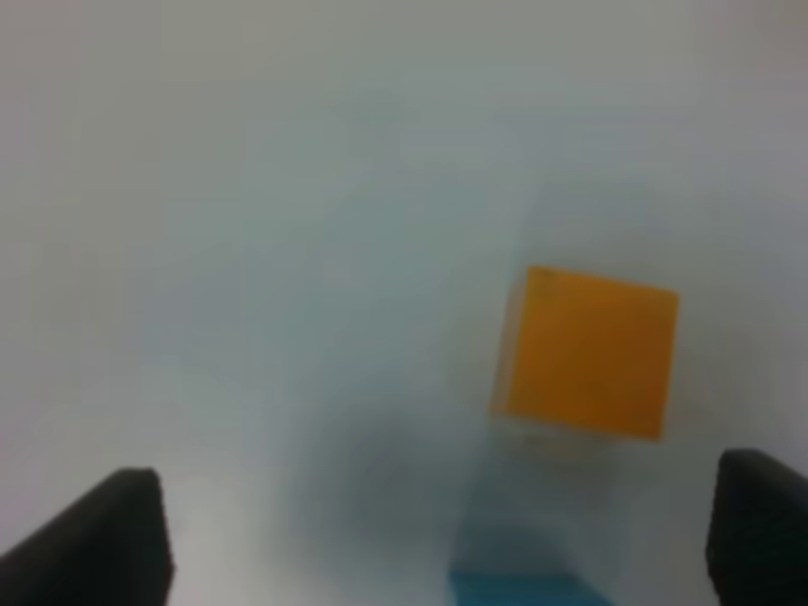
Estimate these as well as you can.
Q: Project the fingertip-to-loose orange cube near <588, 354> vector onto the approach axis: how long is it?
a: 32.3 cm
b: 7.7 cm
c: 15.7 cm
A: b
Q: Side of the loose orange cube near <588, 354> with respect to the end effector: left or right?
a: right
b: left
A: a
